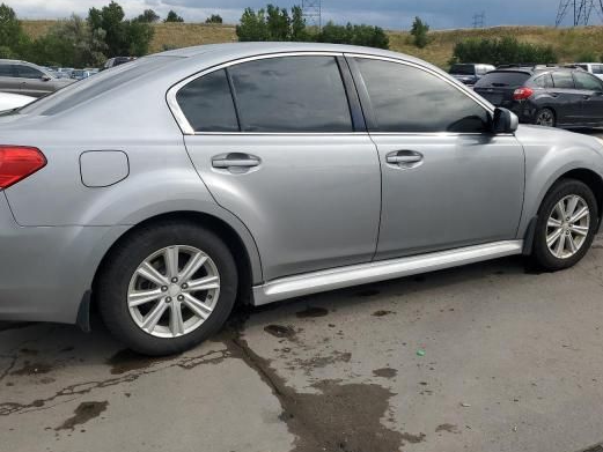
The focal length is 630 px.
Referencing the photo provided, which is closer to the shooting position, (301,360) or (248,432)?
(248,432)

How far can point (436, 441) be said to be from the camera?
106 inches

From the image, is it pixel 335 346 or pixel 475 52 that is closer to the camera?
pixel 335 346

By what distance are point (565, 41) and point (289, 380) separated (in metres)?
75.7

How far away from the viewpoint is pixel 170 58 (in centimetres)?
360

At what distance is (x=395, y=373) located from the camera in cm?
325

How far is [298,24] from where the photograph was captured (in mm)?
49331

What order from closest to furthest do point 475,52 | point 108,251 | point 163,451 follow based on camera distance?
point 163,451, point 108,251, point 475,52

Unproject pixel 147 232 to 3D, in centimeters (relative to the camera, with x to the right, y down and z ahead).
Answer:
(-77, 3, 311)

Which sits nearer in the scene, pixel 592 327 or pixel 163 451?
pixel 163 451

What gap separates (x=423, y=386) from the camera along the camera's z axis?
3131 mm

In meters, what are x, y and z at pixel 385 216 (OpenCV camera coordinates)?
(0.51, -0.06, 3.81)

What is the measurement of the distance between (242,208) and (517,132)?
2269 millimetres

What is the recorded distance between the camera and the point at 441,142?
13.2 feet

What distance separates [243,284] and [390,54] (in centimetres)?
177

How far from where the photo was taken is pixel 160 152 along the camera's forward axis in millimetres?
3116

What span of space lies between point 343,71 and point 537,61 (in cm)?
5419

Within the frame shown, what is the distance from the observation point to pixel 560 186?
15.2ft

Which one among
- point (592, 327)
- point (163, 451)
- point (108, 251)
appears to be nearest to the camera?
point (163, 451)

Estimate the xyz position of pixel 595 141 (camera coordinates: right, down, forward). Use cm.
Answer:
(229, -66, 497)

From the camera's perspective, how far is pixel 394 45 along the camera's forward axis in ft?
241

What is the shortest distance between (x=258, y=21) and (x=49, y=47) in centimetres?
2656

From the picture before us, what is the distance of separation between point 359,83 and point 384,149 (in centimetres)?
43
